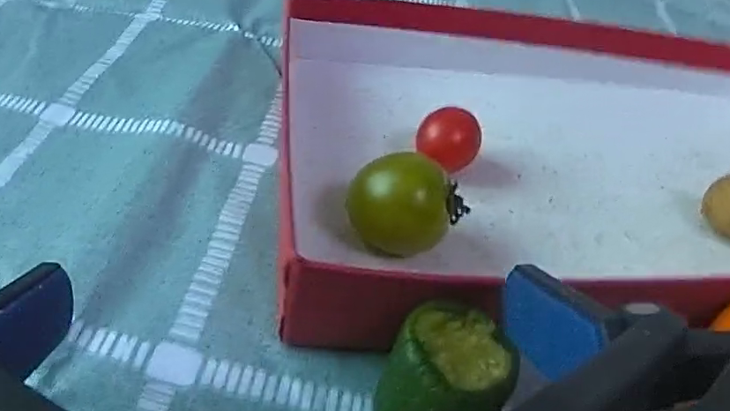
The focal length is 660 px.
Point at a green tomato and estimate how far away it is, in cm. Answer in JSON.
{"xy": [403, 205], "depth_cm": 20.4}
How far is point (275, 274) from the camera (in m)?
0.206
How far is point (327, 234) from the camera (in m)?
0.222
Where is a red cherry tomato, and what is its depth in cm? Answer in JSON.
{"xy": [451, 138], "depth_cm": 24.9}
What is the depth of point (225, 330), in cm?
18.3
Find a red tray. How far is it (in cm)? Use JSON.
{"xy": [608, 130], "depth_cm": 30.4}
